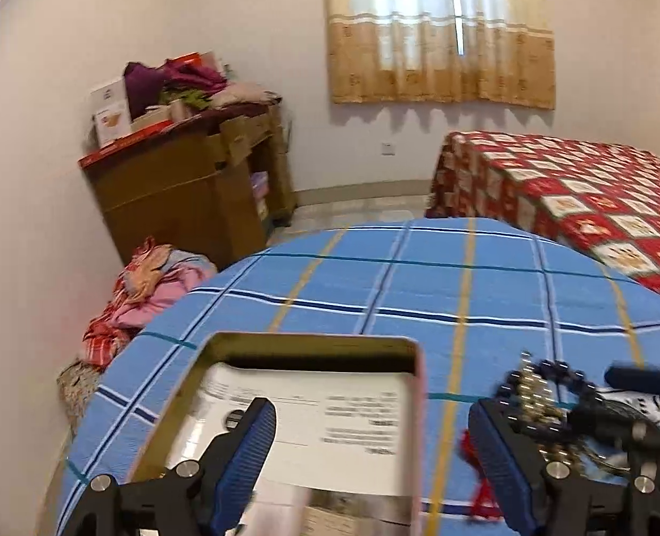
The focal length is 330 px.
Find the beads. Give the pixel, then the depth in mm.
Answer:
[548,386], 169 mm

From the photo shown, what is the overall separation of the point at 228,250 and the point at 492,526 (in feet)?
3.96

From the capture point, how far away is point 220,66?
1610 mm

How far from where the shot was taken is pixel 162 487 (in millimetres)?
64

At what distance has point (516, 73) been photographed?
5.235ft

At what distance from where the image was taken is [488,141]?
971 millimetres

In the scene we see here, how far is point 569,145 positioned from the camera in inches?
38.92

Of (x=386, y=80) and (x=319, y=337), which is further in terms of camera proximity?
(x=386, y=80)

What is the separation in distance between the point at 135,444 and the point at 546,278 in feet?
1.26

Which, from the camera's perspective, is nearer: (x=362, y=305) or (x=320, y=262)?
(x=362, y=305)

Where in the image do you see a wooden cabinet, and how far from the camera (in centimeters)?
(191,189), 107.6 centimeters

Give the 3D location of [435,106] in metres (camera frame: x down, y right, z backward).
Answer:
(-1.086, 0.642, -1.888)

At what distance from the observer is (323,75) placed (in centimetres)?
184.6

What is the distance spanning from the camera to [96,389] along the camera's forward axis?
0.783 feet

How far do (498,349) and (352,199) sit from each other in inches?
84.13

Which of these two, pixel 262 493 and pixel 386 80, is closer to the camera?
pixel 262 493

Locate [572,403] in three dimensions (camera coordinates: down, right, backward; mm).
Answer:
(87, 163, -162)

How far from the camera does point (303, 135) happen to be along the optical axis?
2.08 meters

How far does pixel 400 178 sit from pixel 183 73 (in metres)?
1.56

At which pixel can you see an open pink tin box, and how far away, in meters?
[314, 477], 0.158 meters

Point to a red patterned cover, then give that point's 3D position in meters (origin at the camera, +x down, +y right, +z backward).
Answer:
[633, 205], at (-0.154, 0.578, -0.426)
